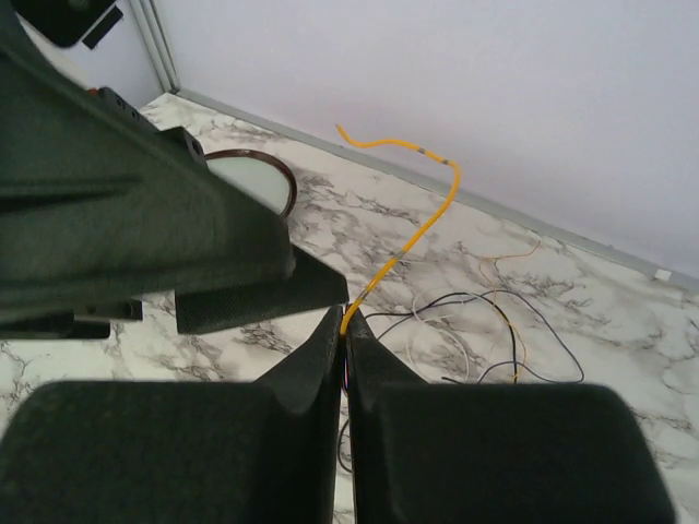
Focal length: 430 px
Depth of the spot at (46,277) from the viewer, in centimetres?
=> 8.4
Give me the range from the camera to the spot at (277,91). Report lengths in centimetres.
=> 72.7
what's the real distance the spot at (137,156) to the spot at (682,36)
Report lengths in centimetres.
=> 50.2
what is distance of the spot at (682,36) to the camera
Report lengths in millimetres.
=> 394
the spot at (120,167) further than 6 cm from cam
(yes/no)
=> Yes
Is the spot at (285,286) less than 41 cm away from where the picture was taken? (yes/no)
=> Yes
